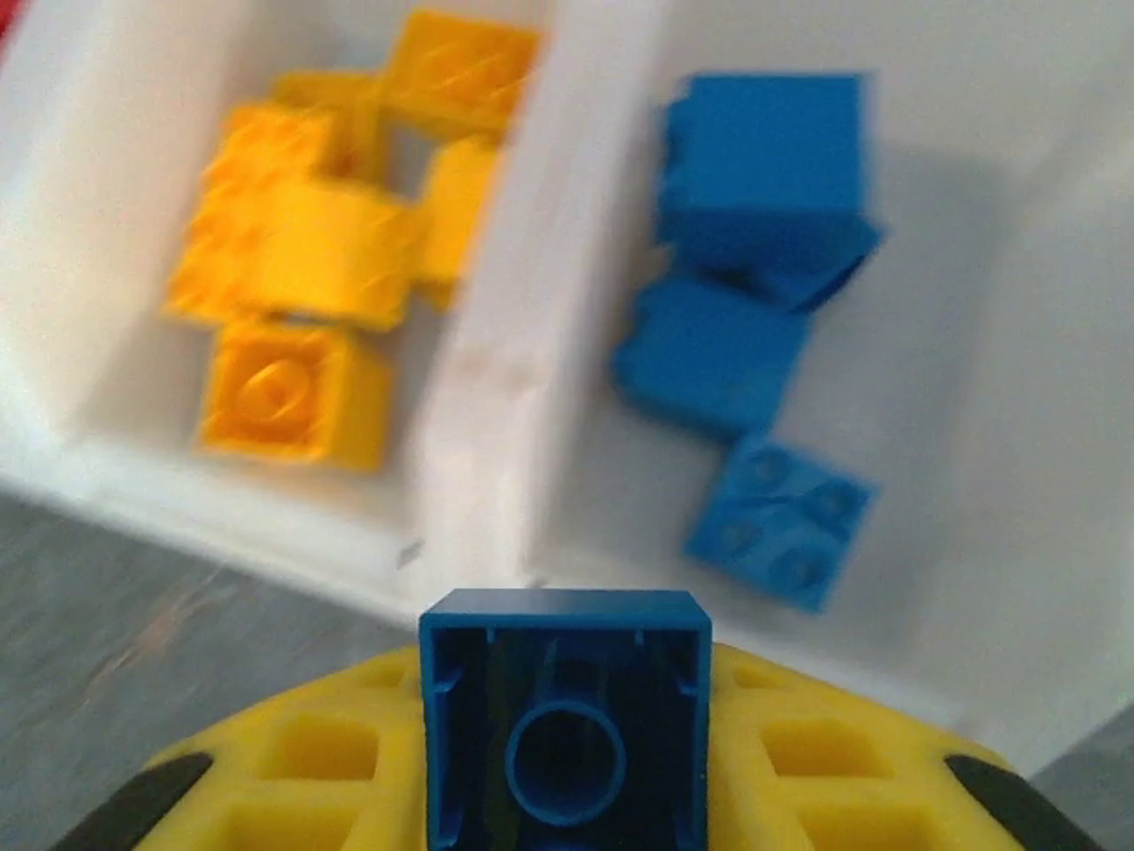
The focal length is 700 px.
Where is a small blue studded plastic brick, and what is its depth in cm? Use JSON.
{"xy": [564, 711], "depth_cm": 8.3}
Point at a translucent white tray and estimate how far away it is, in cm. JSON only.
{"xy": [505, 339], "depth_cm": 12.8}
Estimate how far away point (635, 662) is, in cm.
8.3
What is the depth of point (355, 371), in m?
0.176
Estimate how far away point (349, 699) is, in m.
0.075
